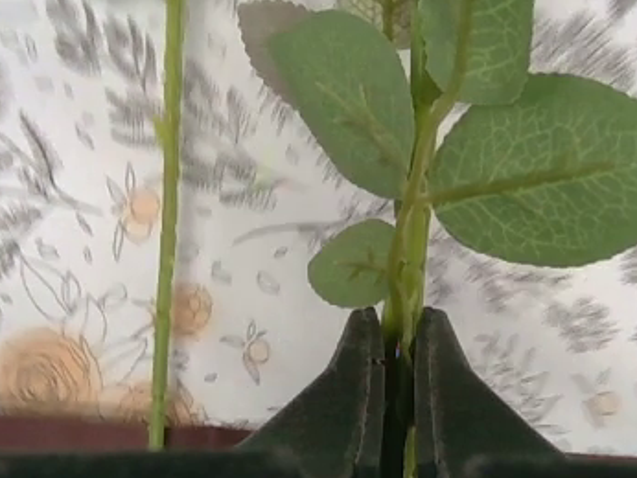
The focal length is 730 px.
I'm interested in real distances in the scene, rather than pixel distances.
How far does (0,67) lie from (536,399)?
22.0 centimetres

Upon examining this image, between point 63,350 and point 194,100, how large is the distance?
9.7cm

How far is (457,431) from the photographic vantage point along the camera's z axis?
0.083 meters

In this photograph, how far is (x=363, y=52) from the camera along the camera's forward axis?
0.389 feet

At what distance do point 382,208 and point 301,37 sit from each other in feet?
0.411

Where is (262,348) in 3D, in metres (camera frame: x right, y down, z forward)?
(-0.018, 0.037, 0.250)

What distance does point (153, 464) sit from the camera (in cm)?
3.5

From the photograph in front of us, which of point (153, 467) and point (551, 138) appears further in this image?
point (551, 138)

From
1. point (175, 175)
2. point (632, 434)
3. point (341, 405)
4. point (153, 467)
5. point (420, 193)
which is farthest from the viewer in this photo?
point (175, 175)

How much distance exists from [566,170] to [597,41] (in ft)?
0.499

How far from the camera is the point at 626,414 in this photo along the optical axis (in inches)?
8.99

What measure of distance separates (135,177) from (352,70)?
15.6 cm

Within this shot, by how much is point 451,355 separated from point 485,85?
4.3cm

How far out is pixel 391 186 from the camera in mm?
122

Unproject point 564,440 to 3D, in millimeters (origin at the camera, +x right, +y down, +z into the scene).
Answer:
(81, 67, 232)

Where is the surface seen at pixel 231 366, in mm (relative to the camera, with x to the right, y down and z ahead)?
(-29, 43, 251)

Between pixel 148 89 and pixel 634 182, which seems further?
pixel 148 89

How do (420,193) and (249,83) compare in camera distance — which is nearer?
(420,193)

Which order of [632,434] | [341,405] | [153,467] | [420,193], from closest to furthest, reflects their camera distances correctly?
[153,467]
[341,405]
[420,193]
[632,434]

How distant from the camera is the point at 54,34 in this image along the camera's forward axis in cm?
26.7

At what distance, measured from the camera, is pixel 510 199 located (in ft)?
0.366

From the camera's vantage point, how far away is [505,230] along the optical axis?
113 mm

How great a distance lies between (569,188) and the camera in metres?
0.106
